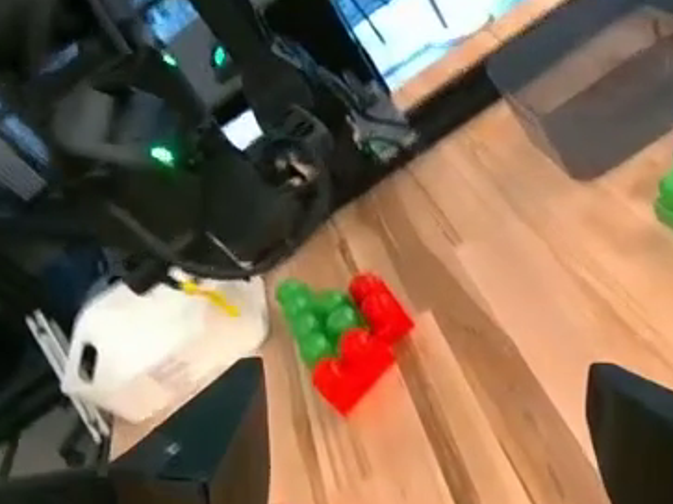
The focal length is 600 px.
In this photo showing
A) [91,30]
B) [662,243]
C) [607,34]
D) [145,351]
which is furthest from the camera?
[145,351]

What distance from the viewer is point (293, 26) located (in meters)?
0.980

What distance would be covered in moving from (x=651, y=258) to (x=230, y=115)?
782 millimetres

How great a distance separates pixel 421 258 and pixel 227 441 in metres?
0.493

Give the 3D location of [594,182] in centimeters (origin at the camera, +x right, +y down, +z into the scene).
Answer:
(21.9, -6.0, 49.2)

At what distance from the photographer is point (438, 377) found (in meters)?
0.450

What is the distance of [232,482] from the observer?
7.3 cm

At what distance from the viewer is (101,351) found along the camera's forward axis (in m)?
0.696

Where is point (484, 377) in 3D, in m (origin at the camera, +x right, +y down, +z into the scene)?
(0.108, 0.091, 0.424)

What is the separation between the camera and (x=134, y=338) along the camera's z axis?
0.697m

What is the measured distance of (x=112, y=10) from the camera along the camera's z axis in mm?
333

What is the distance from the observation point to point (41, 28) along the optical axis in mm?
333

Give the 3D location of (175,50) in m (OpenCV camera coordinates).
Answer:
(-0.343, -0.435, 1.387)

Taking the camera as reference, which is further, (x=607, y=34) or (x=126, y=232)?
(x=607, y=34)

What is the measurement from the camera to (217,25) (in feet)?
1.904

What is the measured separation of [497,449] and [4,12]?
37.0cm

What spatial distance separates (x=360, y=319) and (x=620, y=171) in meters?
0.252

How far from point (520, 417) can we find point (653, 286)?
0.131m

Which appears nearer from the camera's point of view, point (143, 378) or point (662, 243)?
point (662, 243)

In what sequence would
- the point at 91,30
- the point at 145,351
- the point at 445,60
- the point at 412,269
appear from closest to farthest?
the point at 91,30 → the point at 412,269 → the point at 145,351 → the point at 445,60

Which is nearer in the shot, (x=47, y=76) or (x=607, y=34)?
(x=47, y=76)

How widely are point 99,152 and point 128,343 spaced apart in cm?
42.9

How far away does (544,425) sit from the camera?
1.222 ft
